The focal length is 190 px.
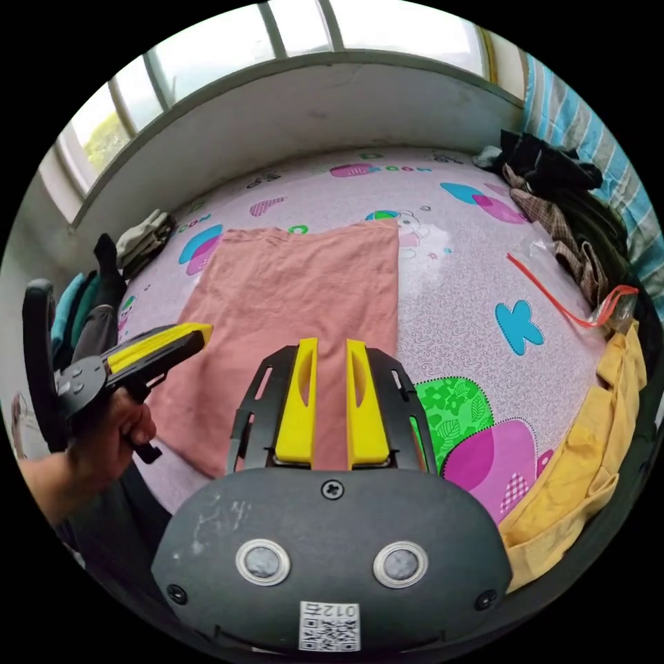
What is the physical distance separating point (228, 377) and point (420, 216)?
0.453 m

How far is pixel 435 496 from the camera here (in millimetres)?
40

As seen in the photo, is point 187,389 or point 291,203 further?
point 291,203

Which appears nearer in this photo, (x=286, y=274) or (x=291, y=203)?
(x=286, y=274)

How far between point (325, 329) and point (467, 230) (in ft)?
1.160

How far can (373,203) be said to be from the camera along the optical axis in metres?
0.367

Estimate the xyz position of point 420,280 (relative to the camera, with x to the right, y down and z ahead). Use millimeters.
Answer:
(131, -84, 260)

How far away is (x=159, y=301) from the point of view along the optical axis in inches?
13.91

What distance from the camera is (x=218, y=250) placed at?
1.124 ft

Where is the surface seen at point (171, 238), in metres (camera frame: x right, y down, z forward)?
(-0.600, -0.368, 0.514)

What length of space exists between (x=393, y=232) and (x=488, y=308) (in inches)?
7.48

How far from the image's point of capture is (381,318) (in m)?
0.233

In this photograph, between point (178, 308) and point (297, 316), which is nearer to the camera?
point (297, 316)

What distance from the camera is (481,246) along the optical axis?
275mm

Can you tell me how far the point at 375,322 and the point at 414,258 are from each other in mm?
144

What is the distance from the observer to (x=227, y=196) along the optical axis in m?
0.562

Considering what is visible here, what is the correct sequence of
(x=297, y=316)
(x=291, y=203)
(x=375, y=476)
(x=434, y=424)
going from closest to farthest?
1. (x=375, y=476)
2. (x=434, y=424)
3. (x=297, y=316)
4. (x=291, y=203)

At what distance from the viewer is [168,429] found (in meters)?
0.209

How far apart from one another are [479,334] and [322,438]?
0.234 m

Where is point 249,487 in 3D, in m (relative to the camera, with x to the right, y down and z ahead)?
(-0.023, 0.043, 0.042)

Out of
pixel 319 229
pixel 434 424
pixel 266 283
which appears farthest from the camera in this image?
pixel 319 229

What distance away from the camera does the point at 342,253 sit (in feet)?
0.952

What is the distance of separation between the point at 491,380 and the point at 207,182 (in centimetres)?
121.3
